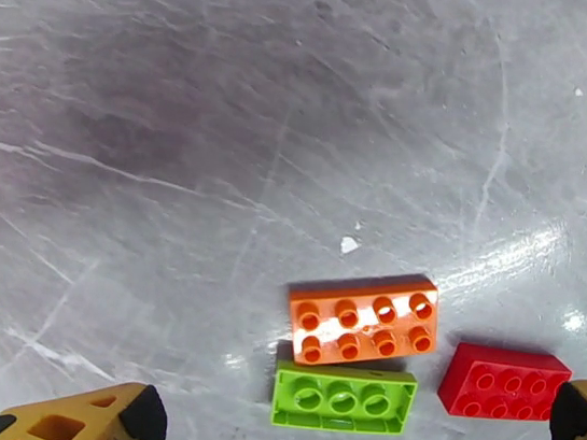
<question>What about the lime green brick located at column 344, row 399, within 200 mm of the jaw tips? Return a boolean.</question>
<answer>true</answer>
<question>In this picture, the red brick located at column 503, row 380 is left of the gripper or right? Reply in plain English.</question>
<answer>In this image, the red brick located at column 503, row 380 sits on the gripper's right.</answer>
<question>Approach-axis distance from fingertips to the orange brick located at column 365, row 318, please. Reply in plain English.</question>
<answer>Moving straight along its axis, the tool tip reaches the level of the orange brick located at column 365, row 318 after 83 mm.</answer>
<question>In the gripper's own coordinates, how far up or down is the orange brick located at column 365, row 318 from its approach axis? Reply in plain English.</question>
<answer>The gripper's vertical error to the orange brick located at column 365, row 318, expressed in its own frame, is 49 mm down.</answer>
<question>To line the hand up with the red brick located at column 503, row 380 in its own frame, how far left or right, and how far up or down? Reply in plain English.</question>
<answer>To center the red brick located at column 503, row 380 on the tool axis, the gripper moves 65 mm to the right and 82 mm down.</answer>
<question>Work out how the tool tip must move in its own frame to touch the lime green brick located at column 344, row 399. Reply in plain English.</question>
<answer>The hand-frame displacement from the fingertips to the lime green brick located at column 344, row 399 is 10 mm to the left, 91 mm down and 71 mm forward.</answer>
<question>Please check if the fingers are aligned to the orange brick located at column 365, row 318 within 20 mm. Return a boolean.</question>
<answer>false</answer>
